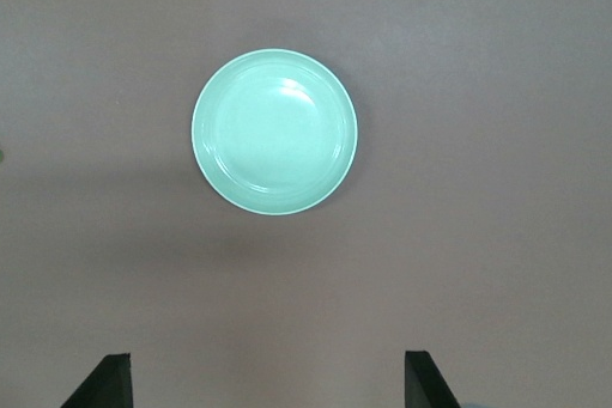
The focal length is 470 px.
Operator: How wide is the green plate, so I know how far to open the claw?
Robot: 197 mm.
